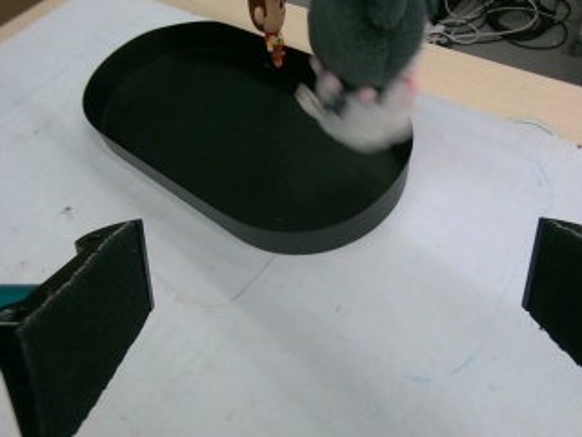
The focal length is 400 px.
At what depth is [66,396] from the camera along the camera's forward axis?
0.063 meters

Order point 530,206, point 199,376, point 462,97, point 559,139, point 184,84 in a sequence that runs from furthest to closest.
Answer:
point 184,84 > point 462,97 > point 559,139 > point 530,206 > point 199,376

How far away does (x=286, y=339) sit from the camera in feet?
0.754

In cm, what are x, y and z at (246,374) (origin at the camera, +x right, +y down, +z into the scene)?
(-2.5, 8.7, 22.2)

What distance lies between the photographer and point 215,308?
9.71 inches

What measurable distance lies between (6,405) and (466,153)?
0.337 meters

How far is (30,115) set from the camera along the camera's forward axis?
0.389 m

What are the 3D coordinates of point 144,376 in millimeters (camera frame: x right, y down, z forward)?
(-85, 92, 230)

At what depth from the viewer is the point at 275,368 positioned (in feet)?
0.726

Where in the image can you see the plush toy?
(359, 68)

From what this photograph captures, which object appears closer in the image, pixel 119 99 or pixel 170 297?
pixel 170 297

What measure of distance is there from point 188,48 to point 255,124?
0.137 metres

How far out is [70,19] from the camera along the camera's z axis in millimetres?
486

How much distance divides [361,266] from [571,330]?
6.66 inches

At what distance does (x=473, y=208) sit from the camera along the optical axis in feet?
0.846

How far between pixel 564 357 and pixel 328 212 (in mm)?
156

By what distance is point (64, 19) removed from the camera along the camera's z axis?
0.488 m
